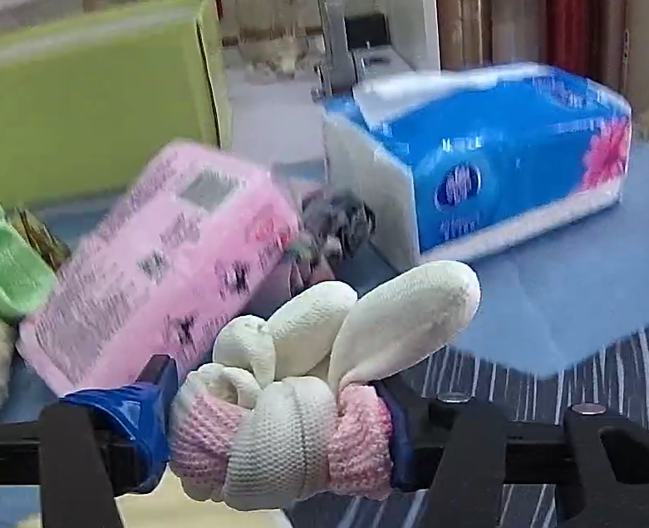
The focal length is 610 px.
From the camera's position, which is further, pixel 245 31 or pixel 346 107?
pixel 245 31

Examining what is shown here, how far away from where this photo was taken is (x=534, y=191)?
27.0 centimetres

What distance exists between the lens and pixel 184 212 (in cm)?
21.8

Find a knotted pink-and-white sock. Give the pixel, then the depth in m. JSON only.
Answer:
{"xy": [295, 423], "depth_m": 0.105}

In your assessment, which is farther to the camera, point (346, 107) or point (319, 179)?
point (319, 179)

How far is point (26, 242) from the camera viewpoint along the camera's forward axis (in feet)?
0.87

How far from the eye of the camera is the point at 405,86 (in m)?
0.27

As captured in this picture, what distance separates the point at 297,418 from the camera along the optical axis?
0.11 metres

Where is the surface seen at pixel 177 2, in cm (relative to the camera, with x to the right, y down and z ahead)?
(-11.0, -19.9, 43.4)

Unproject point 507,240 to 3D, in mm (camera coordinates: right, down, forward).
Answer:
(84, -10, 277)

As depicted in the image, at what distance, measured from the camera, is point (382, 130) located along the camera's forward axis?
26.7cm

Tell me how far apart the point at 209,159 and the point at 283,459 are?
0.505ft

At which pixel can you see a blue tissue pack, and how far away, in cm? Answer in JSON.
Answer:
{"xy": [487, 158], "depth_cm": 25.0}

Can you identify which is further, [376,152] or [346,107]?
[346,107]

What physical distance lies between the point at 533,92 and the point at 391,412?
0.22m

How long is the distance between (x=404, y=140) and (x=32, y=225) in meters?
0.18

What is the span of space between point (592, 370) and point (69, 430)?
19.1 cm

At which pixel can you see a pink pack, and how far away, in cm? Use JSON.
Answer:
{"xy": [171, 257], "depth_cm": 20.6}

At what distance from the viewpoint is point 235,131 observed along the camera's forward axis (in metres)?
0.42

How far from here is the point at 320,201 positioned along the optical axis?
27.7 cm
